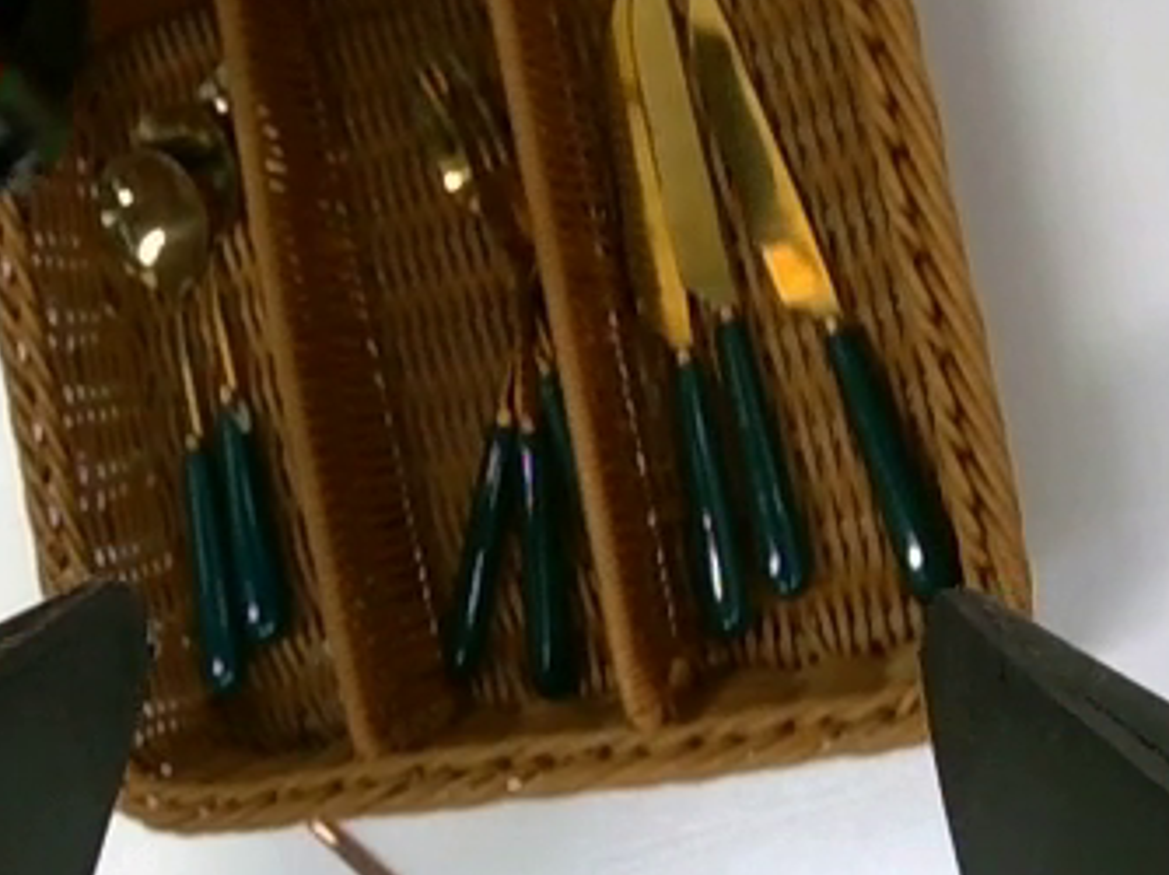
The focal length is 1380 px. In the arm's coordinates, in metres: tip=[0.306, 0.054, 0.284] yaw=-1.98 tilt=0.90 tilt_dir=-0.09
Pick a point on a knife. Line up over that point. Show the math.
Knife: at (911, 505)
Going straight down, the gripper lands at: (904, 490)
Error right in the picture ≈ 0.002 m
Error up in the picture ≈ -0.005 m
Picture right, in the arm's axes = (cos(yaw), sin(yaw)) = (cos(-1.98), sin(-1.98)) = (-0.398, -0.917)
Picture up, in the arm's axes = (-sin(yaw), cos(yaw)) = (0.917, -0.398)
Move = error right × picture right + error up × picture up = 0.002 × (-0.398, -0.917) + (-0.005) × (0.917, -0.398) = (-0.005, 0.000) m
Target = tip + move = (0.306, 0.054) + (-0.005, 0.000) = (0.301, 0.054) m
Length of the move = √((-0.005)² + 0.000²) = 0.005 m
Lined up to begin with (within 0.02 m)? 0.005 < 0.02, so yes
